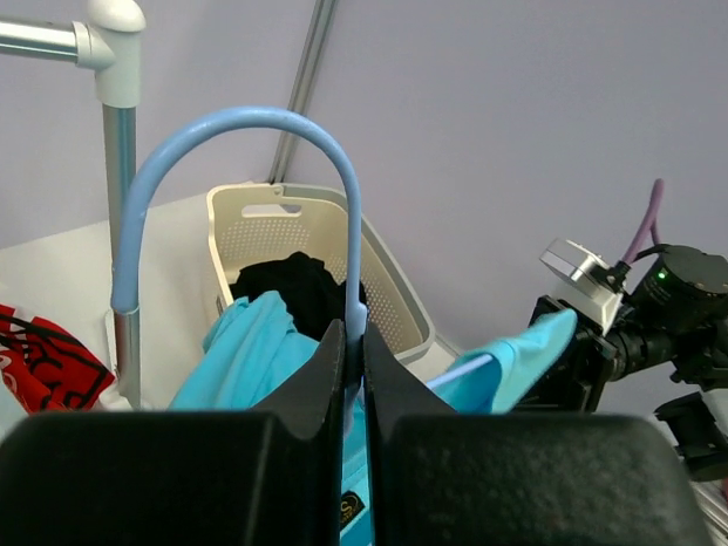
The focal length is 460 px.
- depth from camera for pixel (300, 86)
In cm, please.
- About 99.2 cm
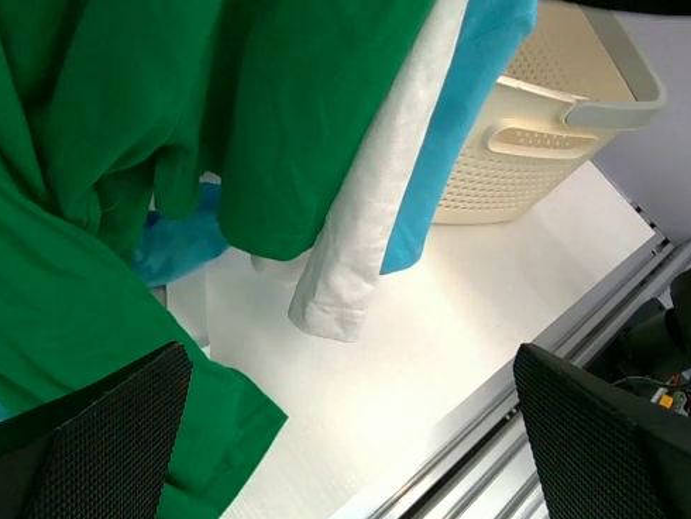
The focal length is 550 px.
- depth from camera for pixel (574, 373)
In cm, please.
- About 11.6 cm
